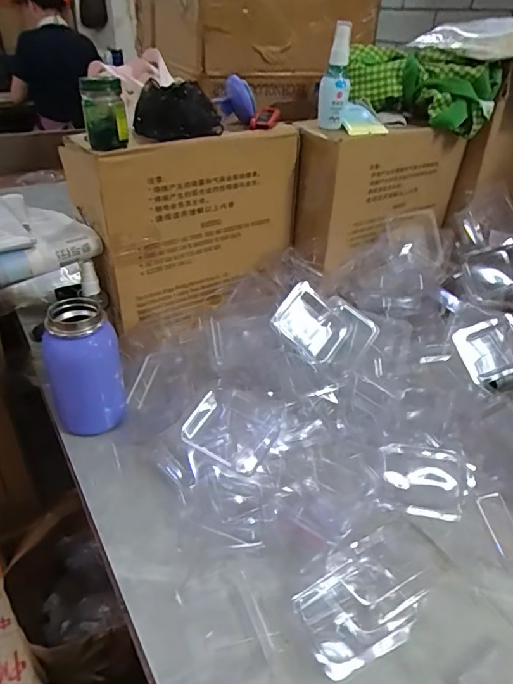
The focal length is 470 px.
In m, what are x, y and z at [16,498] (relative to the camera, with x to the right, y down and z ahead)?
(-0.387, 0.253, 0.753)

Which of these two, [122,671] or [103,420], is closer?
[103,420]

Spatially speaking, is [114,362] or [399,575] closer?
[399,575]

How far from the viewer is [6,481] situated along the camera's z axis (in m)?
0.72

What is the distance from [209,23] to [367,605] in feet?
2.65

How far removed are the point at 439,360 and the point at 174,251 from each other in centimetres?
36.9

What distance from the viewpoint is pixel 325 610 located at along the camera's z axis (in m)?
0.38

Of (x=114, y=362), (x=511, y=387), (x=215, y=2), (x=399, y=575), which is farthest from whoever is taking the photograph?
(x=215, y=2)

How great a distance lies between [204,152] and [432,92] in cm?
35.0

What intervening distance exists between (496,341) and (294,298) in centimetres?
28.8

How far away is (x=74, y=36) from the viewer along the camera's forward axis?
2.26 metres

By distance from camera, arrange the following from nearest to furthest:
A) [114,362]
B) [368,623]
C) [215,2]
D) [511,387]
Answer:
[368,623]
[114,362]
[511,387]
[215,2]

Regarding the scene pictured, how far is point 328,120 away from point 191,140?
204 millimetres

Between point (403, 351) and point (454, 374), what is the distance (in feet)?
0.22

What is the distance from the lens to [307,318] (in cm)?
59.1

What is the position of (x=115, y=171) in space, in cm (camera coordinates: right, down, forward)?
(-15.5, -18.7, 51.5)

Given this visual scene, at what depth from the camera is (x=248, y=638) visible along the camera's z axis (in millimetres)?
362

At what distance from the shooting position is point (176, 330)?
0.67 m

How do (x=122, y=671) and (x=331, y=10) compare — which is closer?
(x=122, y=671)

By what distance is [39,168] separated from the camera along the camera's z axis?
1.38 meters

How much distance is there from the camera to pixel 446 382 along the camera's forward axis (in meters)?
0.58

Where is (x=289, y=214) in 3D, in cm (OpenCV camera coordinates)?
(4.8, -18.8, 68.9)

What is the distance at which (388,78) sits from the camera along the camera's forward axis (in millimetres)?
693
